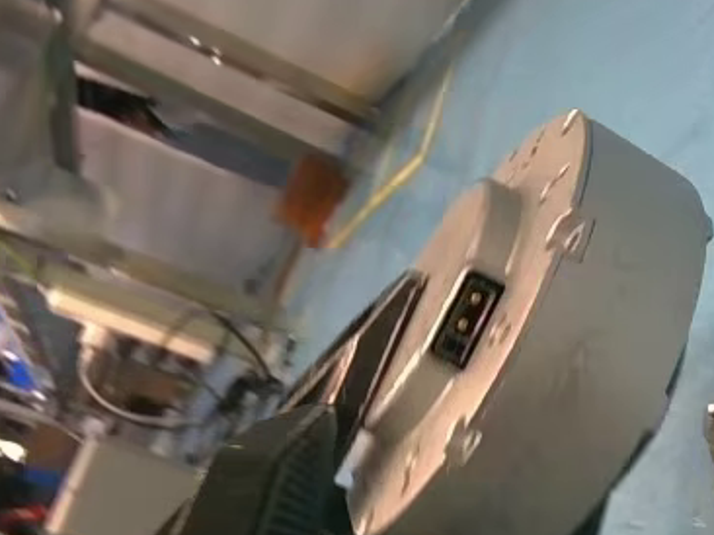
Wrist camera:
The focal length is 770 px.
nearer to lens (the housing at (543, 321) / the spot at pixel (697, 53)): The housing at (543, 321)
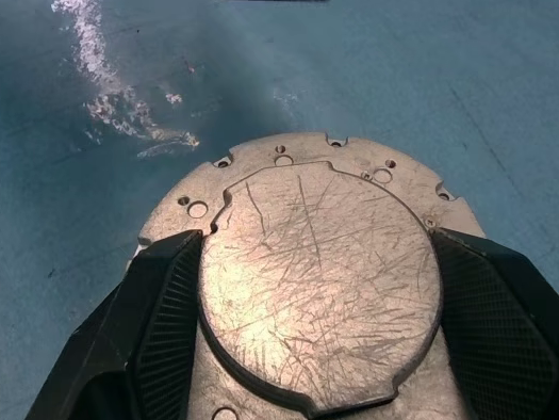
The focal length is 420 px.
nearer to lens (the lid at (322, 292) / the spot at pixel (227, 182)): The lid at (322, 292)
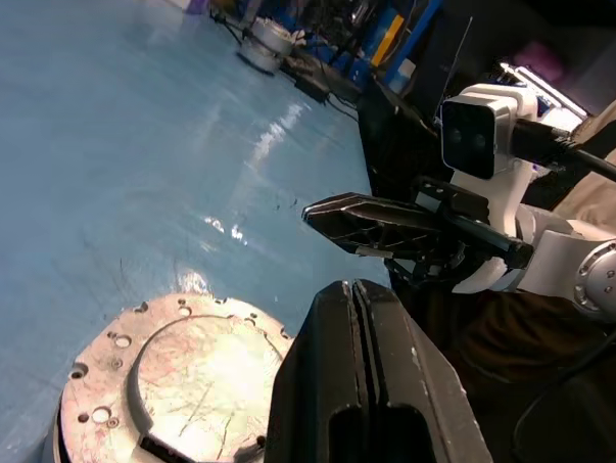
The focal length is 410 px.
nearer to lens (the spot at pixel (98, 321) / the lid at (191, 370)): The lid at (191, 370)
